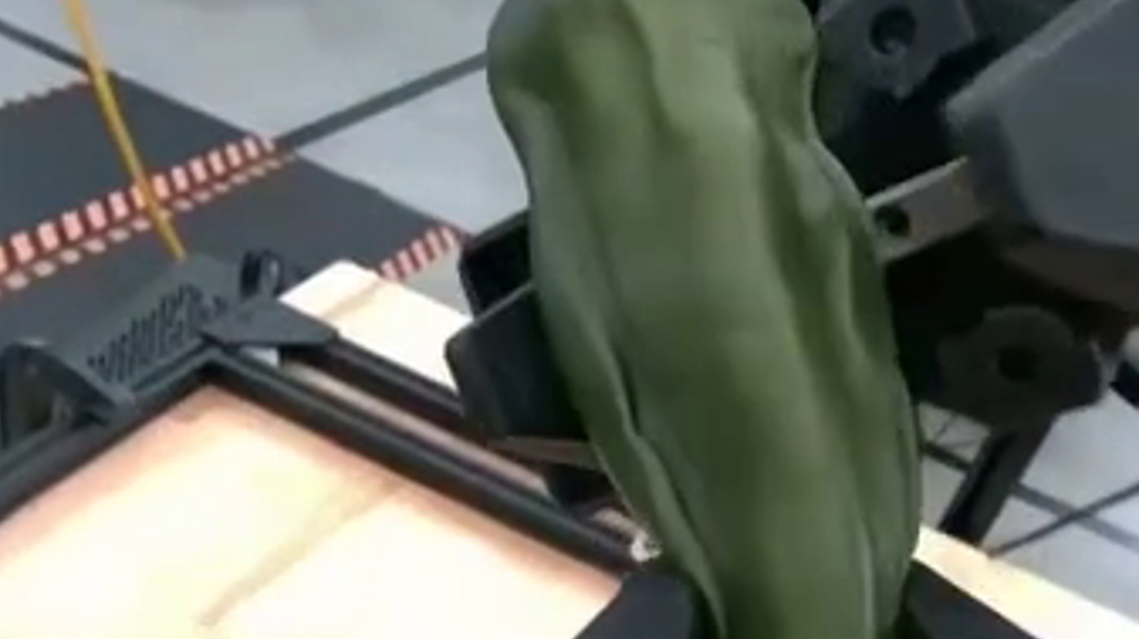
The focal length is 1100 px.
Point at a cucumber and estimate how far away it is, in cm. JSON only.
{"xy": [728, 424], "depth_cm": 9.5}
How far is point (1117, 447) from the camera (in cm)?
286.2
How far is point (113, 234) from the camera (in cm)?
223.8
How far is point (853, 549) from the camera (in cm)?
9.4
